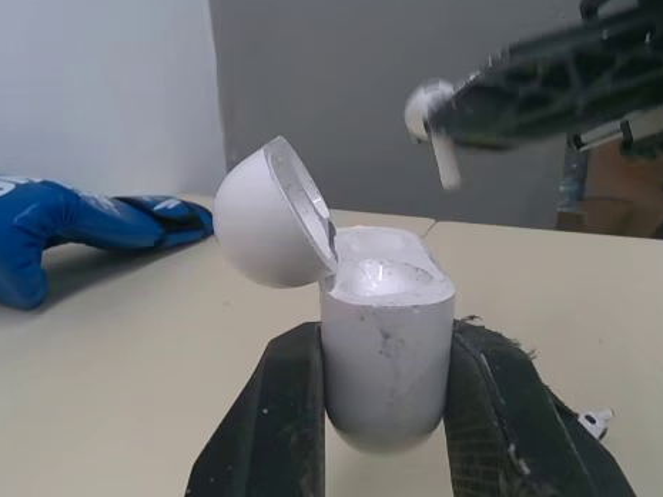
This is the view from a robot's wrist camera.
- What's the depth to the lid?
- 8.7 cm
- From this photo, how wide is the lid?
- 1.9 cm
